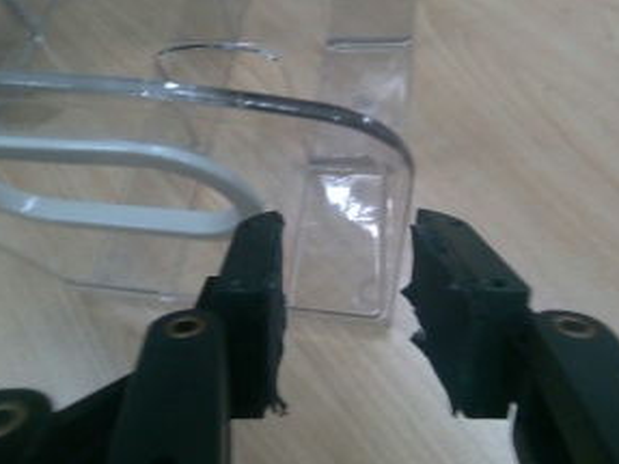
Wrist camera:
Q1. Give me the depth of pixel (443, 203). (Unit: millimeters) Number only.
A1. 219

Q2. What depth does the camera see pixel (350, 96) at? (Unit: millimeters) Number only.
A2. 251

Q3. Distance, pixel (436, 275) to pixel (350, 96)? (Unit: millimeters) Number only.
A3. 184

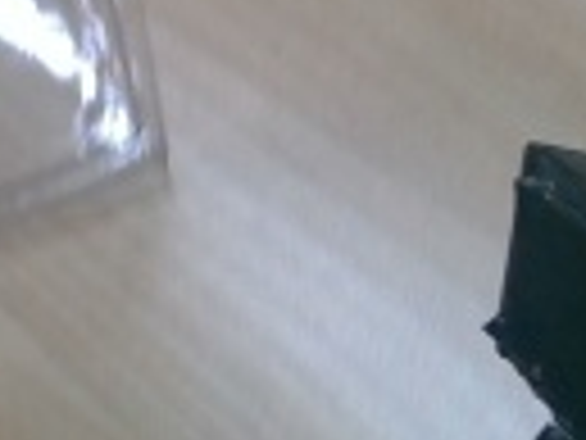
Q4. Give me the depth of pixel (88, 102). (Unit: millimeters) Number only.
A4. 228

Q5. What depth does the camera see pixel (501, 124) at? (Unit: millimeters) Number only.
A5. 230

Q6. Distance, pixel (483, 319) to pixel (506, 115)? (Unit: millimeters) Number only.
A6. 47

